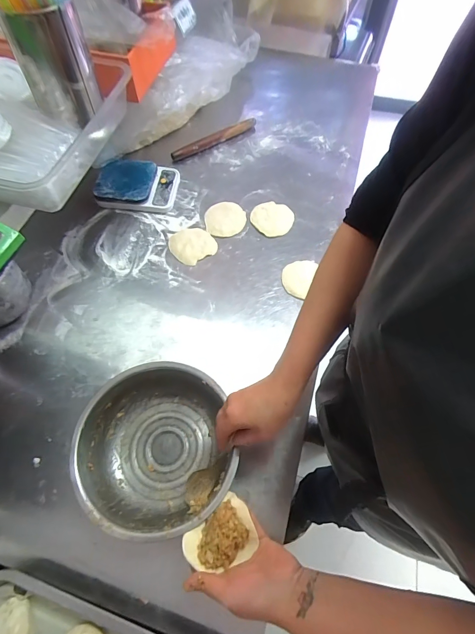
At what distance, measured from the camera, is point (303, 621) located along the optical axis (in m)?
0.338

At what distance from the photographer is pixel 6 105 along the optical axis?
0.508 meters

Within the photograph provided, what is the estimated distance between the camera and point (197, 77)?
0.820 m

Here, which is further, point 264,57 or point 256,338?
point 264,57

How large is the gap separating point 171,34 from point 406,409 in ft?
2.065

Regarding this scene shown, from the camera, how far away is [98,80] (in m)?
0.531

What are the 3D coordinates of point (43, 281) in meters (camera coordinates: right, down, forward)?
(-0.405, -0.074, 0.711)

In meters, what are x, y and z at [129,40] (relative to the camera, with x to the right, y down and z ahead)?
(-0.164, -0.421, 0.518)

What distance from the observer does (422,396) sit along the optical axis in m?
0.228

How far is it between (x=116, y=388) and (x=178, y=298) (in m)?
0.232

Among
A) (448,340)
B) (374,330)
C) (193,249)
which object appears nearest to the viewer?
(448,340)

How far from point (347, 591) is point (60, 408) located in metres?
0.498

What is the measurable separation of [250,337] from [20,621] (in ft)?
1.690

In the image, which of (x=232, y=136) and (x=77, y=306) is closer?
(x=77, y=306)

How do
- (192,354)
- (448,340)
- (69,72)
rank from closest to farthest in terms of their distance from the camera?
(448,340) < (69,72) < (192,354)

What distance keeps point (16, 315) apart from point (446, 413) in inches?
28.41

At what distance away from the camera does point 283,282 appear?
0.697 meters

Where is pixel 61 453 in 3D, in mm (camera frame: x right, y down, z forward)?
(-284, 220, 549)

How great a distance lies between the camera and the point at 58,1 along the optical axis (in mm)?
387

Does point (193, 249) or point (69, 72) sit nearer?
point (69, 72)

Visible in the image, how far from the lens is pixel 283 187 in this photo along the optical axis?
82.5 cm

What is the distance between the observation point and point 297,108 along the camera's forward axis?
0.957 metres

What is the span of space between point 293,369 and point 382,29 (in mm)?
2538
